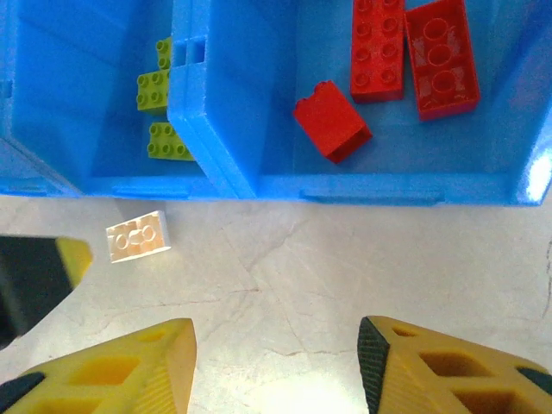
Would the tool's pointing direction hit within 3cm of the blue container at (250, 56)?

no

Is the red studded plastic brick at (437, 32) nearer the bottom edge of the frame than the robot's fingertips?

no

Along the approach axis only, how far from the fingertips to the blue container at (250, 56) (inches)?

5.6

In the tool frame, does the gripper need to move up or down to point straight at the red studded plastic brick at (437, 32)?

up

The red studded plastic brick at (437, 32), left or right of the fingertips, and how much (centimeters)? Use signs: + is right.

+9.8

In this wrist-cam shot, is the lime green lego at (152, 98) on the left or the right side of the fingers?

left

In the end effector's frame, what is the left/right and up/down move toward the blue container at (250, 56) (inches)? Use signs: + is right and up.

[-0.6, +2.6]

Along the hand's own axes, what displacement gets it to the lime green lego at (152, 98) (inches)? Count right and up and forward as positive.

[-4.1, +1.2, +8.9]

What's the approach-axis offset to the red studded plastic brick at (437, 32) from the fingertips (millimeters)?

161

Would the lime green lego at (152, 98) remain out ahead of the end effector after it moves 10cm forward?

yes

